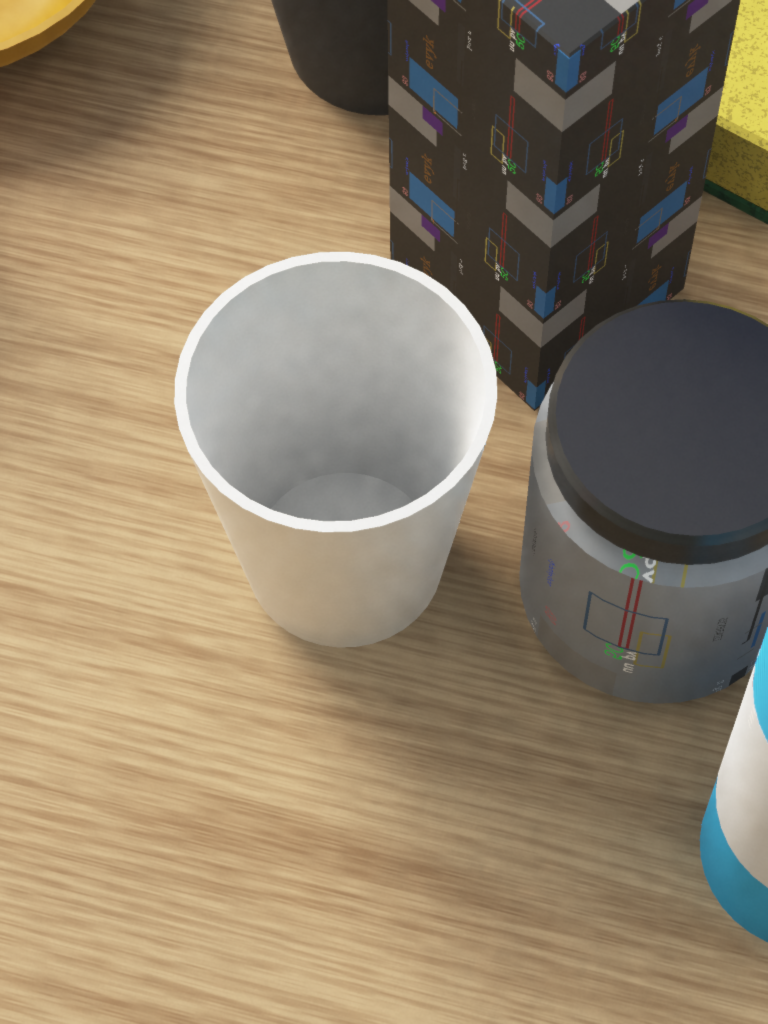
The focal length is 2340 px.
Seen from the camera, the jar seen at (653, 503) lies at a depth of 599 millimetres.
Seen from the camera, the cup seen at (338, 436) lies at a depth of 702 millimetres.
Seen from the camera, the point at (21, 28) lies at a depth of 796 millimetres.
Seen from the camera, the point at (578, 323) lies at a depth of 705 millimetres.
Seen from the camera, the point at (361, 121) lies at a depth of 783 millimetres.
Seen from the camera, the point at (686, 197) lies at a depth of 696 millimetres.
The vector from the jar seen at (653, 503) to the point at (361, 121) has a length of 237 millimetres.
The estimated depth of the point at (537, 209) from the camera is 640 millimetres.
